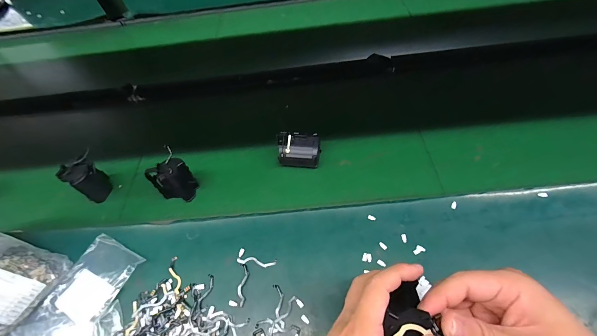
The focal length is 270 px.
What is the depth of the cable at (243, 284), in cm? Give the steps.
Edges: (245, 264), (240, 307)
Real span ≈ 5.5 cm
Apparent span = √((245 − 240)² + (307 − 264)²) = 43 px
Distance from the camera = focal length × real span / apparent span = 270 × 5.5 / 43 = 34.5 cm
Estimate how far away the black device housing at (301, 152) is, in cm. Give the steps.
Edges: (278, 149), (321, 149)
Real span ≈ 7.1 cm
Apparent span = 321 − 278 = 43 px
Distance from the camera = focal length × real span / apparent span = 270 × 7.1 / 43 = 44.6 cm
